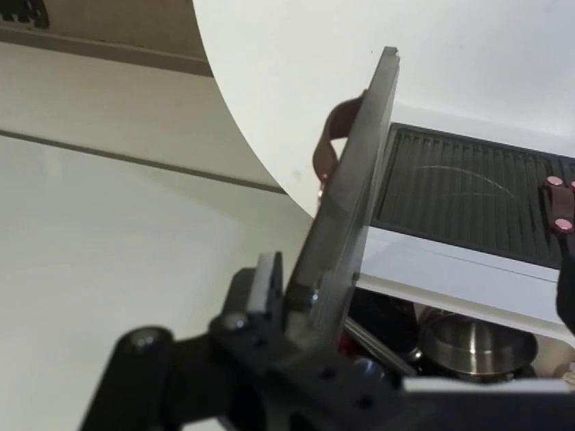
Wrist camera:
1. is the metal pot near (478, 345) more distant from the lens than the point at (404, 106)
no
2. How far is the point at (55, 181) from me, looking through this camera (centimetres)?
~112.1 cm
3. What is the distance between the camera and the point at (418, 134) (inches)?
~23.6 in
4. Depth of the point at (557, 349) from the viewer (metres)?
~0.427 m
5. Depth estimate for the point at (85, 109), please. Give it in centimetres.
~137.5 cm
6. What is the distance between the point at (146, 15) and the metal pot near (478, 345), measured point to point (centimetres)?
~148.4 cm
